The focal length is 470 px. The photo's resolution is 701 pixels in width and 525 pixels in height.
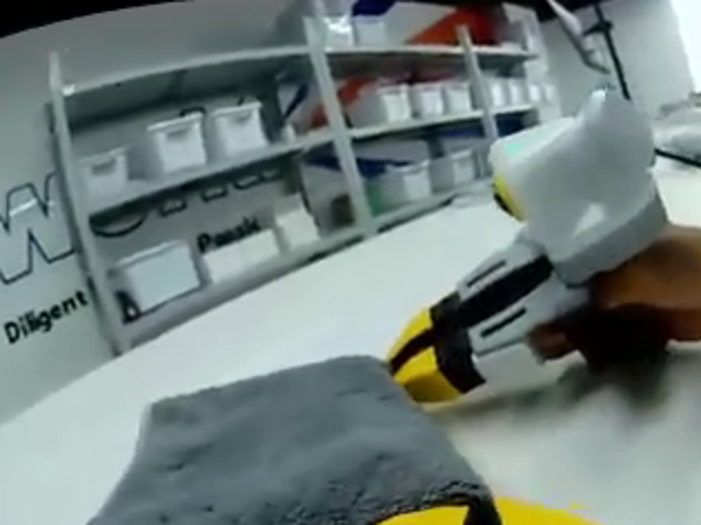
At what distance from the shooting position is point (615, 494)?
15.0 centimetres

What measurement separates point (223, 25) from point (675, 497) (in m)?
3.906

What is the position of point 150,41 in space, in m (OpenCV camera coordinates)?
(-1.529, -1.559, 2.918)

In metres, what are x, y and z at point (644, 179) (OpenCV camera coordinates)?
(0.132, -0.041, 0.183)

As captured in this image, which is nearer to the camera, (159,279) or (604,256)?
(604,256)

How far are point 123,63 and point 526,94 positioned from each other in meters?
3.845

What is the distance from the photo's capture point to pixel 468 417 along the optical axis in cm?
26.1

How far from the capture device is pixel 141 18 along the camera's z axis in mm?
2863

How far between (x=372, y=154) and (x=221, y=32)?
1699 millimetres

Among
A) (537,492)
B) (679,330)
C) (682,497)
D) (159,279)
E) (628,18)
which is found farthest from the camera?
(628,18)

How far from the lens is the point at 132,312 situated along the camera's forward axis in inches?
96.18

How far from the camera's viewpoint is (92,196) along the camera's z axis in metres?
2.298

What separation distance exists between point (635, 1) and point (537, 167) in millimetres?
6588

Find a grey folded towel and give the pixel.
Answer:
(252, 486)

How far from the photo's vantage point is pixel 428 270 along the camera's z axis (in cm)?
70.2

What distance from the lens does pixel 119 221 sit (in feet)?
8.757

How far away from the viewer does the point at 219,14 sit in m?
3.281

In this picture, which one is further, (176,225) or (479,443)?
(176,225)
